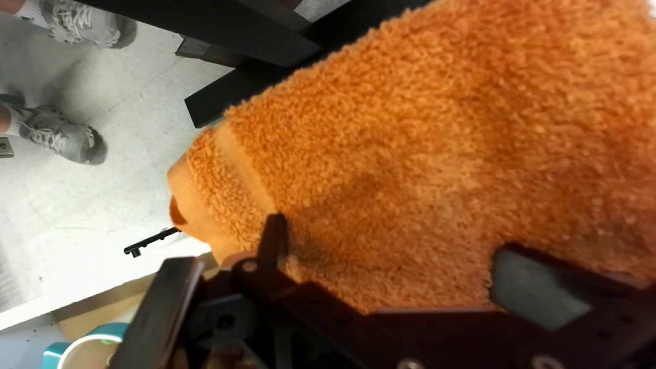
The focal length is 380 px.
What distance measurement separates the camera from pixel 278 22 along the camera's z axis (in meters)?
0.51

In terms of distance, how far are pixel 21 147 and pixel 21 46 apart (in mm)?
275

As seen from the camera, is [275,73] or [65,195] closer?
[275,73]

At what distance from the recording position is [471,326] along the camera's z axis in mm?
87

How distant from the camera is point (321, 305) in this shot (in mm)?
88

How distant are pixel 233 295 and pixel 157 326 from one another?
0.071 ft

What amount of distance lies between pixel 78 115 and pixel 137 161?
217mm

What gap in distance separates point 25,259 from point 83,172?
0.39 meters

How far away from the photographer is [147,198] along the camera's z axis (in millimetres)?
952

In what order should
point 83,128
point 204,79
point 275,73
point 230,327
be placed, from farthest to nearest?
1. point 83,128
2. point 204,79
3. point 275,73
4. point 230,327

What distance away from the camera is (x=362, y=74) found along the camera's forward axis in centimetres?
12.3

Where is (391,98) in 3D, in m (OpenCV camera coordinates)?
(0.021, -0.028, 0.123)

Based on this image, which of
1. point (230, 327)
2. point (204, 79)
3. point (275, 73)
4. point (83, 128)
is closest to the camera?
point (230, 327)

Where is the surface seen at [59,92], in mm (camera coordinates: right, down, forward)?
(-705, -244, 993)

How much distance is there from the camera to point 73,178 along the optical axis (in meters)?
1.02

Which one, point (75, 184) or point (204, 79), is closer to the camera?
point (204, 79)

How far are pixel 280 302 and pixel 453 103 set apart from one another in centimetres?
8.1

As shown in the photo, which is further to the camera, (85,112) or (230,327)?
(85,112)

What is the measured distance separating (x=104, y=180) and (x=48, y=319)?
28.16 inches

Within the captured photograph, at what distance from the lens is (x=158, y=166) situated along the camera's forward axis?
3.033 ft

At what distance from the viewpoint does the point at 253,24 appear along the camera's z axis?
1.562ft

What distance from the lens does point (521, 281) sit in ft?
0.39

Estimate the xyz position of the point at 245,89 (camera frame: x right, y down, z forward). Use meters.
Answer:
(-0.164, -0.192, 0.758)
